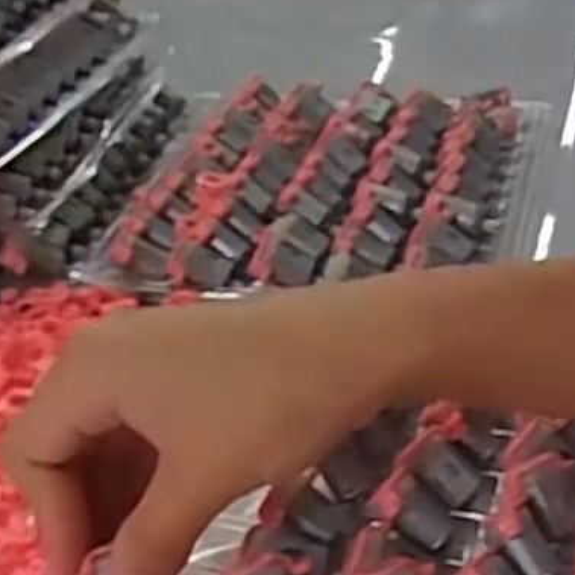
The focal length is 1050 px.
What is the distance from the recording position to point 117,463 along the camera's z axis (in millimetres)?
351

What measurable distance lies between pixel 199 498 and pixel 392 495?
0.069 metres

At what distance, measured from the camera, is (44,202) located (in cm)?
55.0

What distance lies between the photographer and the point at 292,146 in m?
0.613

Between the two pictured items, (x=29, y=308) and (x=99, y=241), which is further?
(x=99, y=241)

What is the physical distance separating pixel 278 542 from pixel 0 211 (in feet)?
0.856

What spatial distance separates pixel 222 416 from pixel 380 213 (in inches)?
10.27

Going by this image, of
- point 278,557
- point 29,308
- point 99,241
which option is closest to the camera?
point 278,557

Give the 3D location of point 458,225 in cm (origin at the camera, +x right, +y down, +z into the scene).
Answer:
(8.3, -3.0, 51.2)

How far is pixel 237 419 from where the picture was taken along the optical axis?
0.936ft

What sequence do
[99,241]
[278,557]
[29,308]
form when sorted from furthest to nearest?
1. [99,241]
2. [29,308]
3. [278,557]

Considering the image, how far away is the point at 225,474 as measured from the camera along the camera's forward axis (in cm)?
29.3

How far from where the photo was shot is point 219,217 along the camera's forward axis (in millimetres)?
537

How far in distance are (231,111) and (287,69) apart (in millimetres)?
283

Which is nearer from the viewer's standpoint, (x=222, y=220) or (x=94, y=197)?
(x=222, y=220)

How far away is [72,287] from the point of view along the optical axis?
0.503 m

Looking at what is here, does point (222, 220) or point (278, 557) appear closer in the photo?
point (278, 557)

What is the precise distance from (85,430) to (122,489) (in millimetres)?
59

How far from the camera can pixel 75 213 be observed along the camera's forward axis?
0.579m

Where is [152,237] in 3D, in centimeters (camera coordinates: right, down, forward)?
(-6.5, -2.3, 53.6)

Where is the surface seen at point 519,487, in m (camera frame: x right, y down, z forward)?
(0.075, 0.064, 0.327)

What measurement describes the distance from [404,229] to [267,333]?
0.257m

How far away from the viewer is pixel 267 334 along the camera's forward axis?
283 millimetres
